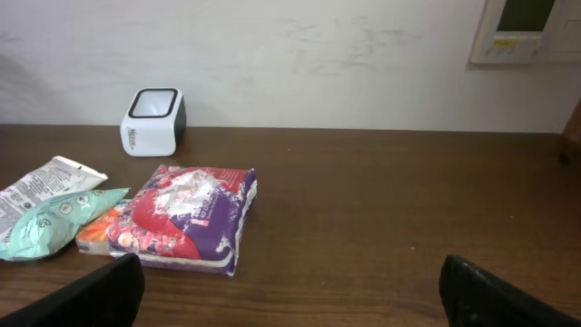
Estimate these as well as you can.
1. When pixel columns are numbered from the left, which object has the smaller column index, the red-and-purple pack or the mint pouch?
The mint pouch.
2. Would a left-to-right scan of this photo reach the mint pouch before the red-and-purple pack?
Yes.
